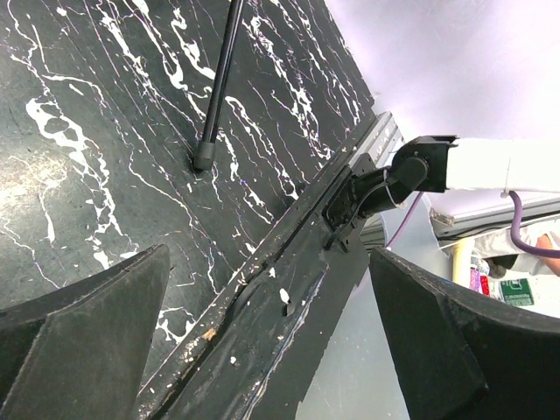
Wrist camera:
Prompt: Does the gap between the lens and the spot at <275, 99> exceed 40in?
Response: No

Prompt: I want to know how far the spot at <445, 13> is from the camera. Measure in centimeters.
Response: 57.5cm

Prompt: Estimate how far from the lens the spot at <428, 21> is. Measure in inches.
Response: 23.3in

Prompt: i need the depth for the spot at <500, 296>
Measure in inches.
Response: 33.0in

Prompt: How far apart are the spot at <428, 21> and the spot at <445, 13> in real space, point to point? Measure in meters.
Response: 0.028m

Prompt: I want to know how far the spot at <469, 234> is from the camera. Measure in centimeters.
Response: 74.8cm

